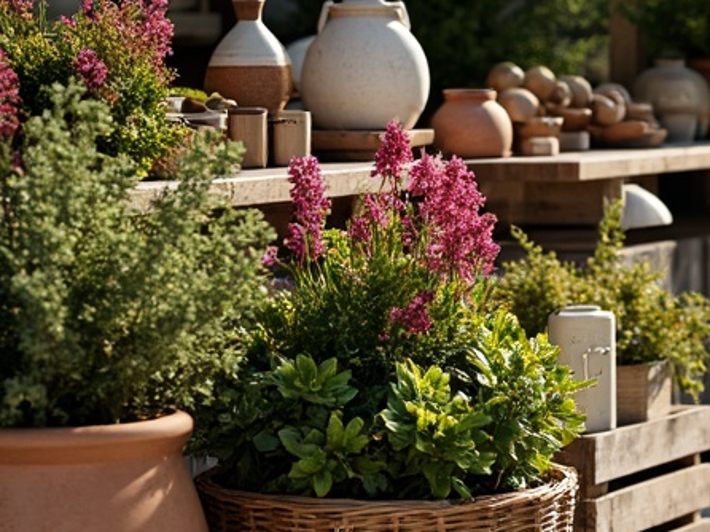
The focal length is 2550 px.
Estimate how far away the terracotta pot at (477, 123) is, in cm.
627.0
